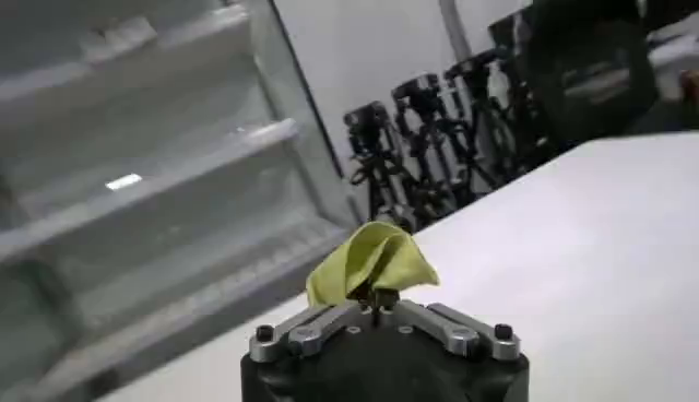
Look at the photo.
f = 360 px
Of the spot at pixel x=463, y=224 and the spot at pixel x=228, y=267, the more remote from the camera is the spot at pixel x=228, y=267.
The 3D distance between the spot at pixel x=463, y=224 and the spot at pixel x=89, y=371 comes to 1.01 metres.
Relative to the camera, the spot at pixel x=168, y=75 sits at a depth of 1.21 metres.
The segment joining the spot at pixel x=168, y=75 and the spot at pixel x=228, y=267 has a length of 0.68 metres.
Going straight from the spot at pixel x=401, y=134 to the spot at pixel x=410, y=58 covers 0.68 metres.
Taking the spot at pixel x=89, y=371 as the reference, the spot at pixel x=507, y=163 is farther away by 0.51 metres.
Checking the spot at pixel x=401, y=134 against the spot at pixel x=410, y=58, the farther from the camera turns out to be the spot at pixel x=410, y=58.
